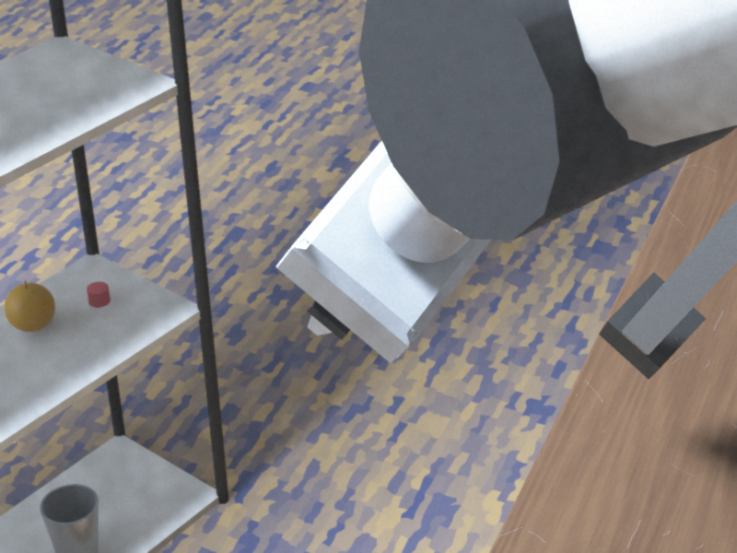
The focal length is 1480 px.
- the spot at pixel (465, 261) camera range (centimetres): 57.8
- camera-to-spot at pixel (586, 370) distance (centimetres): 87.0
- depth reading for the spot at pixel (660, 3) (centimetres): 38.4
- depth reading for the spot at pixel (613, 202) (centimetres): 259.7
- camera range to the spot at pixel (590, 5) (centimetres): 40.5
